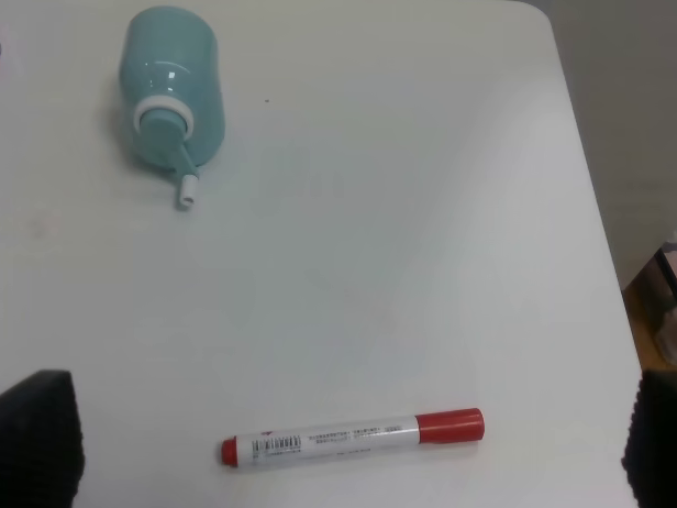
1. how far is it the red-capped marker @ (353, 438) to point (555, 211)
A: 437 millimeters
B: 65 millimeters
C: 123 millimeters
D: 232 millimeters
D: 232 millimeters
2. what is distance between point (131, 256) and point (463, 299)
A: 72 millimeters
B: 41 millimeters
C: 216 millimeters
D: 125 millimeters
C: 216 millimeters
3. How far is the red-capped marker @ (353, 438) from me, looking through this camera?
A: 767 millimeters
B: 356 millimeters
B: 356 millimeters
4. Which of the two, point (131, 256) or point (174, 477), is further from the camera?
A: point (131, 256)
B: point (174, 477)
A: point (131, 256)
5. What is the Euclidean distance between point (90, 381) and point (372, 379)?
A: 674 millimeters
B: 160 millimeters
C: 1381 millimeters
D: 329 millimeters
B: 160 millimeters
